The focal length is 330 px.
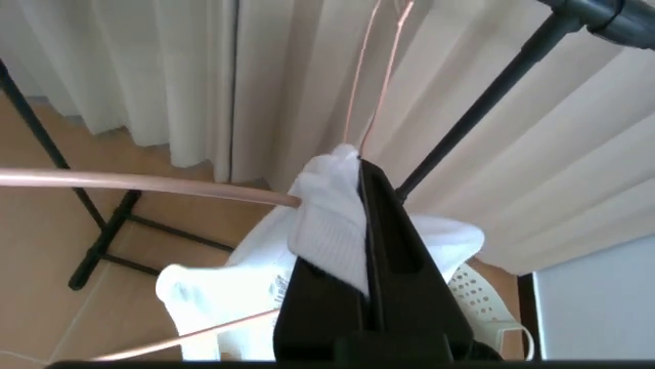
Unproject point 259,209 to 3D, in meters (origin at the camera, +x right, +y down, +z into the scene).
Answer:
(-0.270, 0.102, 1.362)

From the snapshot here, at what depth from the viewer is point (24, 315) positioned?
1.00m

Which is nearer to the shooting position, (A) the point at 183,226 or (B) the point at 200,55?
(B) the point at 200,55

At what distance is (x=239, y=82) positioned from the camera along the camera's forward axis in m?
0.97

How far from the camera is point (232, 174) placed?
4.580ft

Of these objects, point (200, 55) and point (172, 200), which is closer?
point (200, 55)

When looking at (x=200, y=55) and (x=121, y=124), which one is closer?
(x=200, y=55)

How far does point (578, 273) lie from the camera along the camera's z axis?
3.953ft

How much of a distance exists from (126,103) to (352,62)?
75.3 centimetres

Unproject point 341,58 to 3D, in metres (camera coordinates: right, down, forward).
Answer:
(0.042, -0.318, 0.831)

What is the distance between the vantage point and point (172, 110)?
1056mm

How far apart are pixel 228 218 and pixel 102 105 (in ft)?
1.95

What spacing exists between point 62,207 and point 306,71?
1.02 metres

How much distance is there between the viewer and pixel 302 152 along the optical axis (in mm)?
1210

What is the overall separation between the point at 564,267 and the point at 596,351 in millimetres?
305

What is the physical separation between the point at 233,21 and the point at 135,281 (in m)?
0.91

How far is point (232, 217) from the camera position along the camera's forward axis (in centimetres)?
131.7

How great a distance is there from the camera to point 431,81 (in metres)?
0.79

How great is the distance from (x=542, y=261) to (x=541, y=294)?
0.567ft

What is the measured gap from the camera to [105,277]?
1103mm

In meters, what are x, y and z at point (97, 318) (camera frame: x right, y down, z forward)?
(-0.728, 0.428, 1.040)
